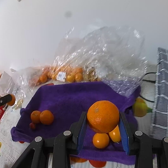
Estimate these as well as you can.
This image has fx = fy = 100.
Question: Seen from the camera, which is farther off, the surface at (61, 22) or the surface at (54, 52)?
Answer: The surface at (54, 52).

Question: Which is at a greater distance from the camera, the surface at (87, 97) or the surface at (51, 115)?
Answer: The surface at (87, 97).

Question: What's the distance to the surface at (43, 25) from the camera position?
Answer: ~385 mm.

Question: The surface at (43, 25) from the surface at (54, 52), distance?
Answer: ~159 mm.

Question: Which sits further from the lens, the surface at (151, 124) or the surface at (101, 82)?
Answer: The surface at (101, 82).

